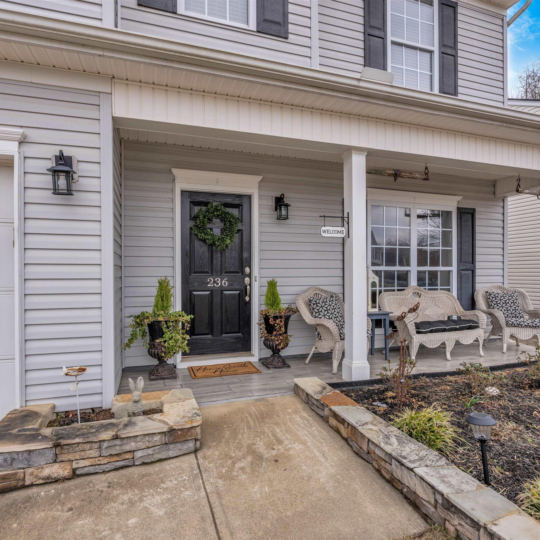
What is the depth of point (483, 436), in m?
1.827
